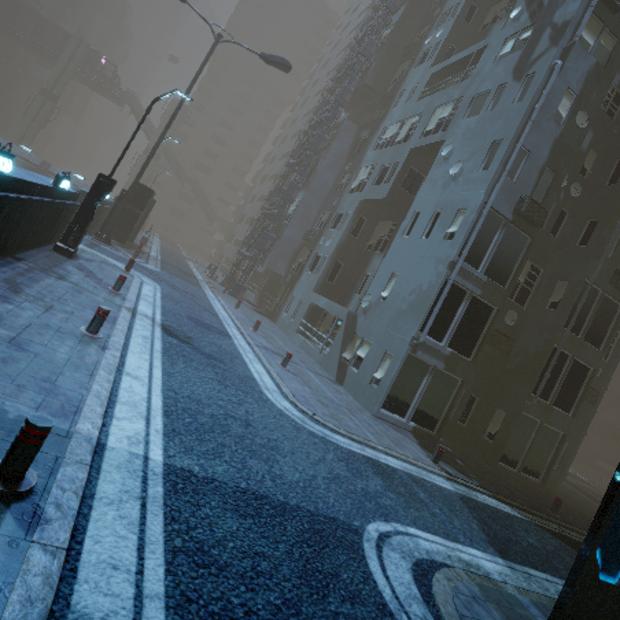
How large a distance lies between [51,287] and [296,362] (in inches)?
383

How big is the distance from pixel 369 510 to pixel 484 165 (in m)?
13.5

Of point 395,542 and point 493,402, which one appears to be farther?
point 493,402

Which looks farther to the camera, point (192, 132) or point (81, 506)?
point (192, 132)

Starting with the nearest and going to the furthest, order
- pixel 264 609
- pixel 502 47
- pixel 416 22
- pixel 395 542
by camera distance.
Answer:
pixel 264 609
pixel 395 542
pixel 502 47
pixel 416 22

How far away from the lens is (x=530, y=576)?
880cm

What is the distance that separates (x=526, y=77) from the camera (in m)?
16.1

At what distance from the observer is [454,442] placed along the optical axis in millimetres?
19037

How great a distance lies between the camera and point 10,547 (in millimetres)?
3557

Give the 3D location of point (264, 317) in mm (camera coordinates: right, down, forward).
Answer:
(-2878, 302, 28129)

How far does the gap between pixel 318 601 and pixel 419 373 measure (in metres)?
11.9

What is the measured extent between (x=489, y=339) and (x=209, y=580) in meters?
16.2

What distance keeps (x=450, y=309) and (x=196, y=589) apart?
44.5 ft

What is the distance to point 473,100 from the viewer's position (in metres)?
18.8

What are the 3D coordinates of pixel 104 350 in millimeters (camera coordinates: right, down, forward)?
(-3828, 699, 8418)

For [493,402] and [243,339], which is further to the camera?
[493,402]

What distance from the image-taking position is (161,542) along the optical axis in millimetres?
4461

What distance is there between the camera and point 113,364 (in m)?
7.93

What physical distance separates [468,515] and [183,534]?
7.90 metres

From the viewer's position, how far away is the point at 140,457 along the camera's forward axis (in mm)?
5645

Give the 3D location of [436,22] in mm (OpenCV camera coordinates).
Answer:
(8471, -19171, 27002)

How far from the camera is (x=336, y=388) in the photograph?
17004 mm

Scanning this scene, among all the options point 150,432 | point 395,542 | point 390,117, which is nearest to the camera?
point 150,432
